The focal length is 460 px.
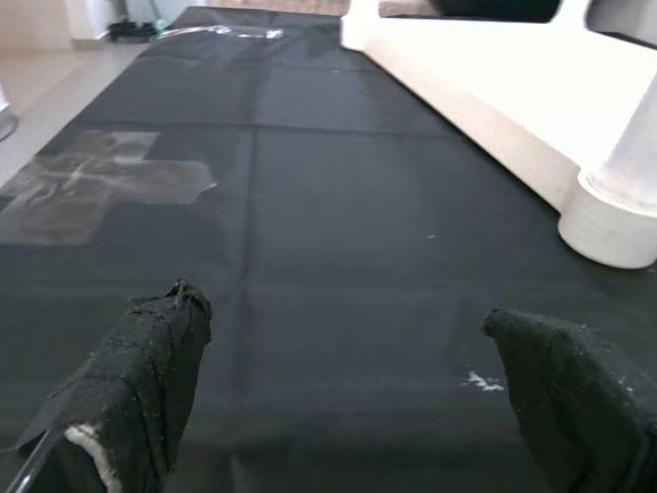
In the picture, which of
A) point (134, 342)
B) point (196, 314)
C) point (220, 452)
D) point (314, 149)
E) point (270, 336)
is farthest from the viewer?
point (314, 149)

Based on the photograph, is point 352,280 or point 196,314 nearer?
point 196,314

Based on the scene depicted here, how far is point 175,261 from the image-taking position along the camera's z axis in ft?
0.847

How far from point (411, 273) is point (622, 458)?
20.4cm

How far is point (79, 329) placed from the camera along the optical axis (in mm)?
210

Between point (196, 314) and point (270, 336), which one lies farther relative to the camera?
point (270, 336)

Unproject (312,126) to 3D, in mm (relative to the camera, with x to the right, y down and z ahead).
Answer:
(-16, -112, 430)

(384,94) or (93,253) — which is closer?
(93,253)

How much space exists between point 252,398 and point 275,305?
0.056 meters

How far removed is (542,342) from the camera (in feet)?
0.274

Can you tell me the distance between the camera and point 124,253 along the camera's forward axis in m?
0.260

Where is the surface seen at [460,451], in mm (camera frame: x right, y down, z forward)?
(53, 83, 183)

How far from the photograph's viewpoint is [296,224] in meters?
0.297

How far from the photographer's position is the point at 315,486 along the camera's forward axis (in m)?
0.171

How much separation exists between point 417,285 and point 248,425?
0.123 metres

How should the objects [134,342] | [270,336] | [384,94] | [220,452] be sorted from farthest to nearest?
[384,94], [270,336], [220,452], [134,342]

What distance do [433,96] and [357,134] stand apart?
0.099 meters

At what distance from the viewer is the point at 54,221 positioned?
27.7 centimetres

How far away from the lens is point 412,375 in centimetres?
20.8

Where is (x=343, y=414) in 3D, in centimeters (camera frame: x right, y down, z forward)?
(0.6, 7.0, 19.1)

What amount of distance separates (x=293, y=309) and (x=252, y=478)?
0.085 metres

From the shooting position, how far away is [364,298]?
246 mm

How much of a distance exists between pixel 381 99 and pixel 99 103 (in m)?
0.287
